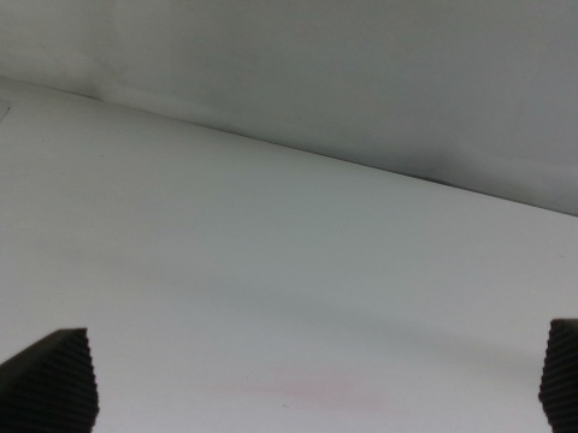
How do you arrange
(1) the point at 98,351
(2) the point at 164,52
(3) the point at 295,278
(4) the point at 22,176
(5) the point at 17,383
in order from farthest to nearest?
(2) the point at 164,52 → (4) the point at 22,176 → (3) the point at 295,278 → (1) the point at 98,351 → (5) the point at 17,383

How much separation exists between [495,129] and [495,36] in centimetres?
9.3

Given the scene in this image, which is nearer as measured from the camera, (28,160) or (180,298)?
(180,298)

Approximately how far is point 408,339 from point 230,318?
0.132m

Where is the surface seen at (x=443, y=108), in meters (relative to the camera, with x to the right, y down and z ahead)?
(0.149, -0.104, 0.523)

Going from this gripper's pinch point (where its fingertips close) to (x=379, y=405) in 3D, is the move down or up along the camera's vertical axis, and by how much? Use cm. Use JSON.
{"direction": "down", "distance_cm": 9.1}

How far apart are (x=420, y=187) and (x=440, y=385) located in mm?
224

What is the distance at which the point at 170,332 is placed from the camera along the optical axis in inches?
15.19

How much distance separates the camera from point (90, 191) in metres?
0.491

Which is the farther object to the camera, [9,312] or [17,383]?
[9,312]

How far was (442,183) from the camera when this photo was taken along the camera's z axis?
0.582 m

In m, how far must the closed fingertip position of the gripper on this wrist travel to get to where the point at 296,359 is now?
0.267

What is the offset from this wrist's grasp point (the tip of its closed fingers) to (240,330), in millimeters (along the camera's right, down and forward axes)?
(-44, 49, 271)

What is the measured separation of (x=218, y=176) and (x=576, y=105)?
33.5 centimetres

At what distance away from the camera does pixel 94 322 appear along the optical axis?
38.3 cm

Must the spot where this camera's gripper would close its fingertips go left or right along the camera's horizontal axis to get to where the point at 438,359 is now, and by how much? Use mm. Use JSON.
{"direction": "right", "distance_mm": 98}

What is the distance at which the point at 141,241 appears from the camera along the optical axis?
1.495 ft

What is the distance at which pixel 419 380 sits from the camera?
37.3 centimetres

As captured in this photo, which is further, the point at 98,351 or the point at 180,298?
the point at 180,298

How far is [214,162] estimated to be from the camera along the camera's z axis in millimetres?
541

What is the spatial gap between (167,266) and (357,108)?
246 mm

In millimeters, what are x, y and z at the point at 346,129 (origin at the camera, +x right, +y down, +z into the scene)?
(59, -90, 562)

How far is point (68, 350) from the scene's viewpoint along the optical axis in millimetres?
107

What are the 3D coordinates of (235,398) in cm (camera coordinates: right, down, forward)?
(-3.4, 11.6, 34.8)

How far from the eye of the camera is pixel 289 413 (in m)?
0.344

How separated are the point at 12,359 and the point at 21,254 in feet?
1.178

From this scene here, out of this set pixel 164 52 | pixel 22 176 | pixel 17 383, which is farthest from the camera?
pixel 164 52
